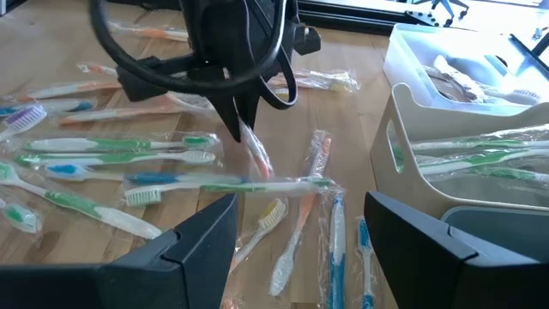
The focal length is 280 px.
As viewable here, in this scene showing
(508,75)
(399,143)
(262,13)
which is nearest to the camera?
(262,13)

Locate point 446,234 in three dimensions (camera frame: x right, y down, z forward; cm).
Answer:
(4.2, 2.0, 7.0)

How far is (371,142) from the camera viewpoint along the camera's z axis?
0.334 metres

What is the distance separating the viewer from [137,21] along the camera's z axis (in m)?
0.460

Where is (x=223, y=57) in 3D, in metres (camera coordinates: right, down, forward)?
(-0.044, -0.077, 0.218)

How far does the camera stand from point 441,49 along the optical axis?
43.6 centimetres

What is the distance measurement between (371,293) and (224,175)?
164mm

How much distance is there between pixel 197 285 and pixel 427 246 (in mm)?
57

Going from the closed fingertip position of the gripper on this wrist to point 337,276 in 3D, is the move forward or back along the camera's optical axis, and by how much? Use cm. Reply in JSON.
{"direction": "forward", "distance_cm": 11.5}

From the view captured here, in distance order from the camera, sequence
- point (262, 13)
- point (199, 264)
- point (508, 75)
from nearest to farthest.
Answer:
point (199, 264) → point (262, 13) → point (508, 75)

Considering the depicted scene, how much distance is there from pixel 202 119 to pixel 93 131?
0.115 metres

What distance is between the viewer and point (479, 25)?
286.5 centimetres

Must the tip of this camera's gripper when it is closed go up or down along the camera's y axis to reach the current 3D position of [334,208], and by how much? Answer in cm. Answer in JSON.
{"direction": "down", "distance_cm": 3.2}

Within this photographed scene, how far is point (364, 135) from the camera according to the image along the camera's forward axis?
0.342 meters

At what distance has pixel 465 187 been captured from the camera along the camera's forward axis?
0.862 feet

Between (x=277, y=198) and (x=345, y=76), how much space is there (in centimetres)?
23.9

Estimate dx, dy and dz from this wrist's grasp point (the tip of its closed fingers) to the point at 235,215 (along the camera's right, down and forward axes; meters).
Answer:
(-0.026, 0.003, -0.010)

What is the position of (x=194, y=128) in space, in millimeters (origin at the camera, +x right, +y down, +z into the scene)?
(-97, -30, 316)

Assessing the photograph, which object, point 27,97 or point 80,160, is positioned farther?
point 27,97

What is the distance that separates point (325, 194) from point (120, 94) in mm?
271

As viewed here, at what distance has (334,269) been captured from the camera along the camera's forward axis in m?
0.228

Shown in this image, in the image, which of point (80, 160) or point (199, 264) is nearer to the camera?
point (199, 264)

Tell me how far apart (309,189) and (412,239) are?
203mm

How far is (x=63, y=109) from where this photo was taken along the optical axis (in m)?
0.308

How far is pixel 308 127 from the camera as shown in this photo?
339 millimetres

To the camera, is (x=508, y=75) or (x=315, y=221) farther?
(x=508, y=75)

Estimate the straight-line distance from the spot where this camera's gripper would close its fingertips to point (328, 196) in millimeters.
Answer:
173
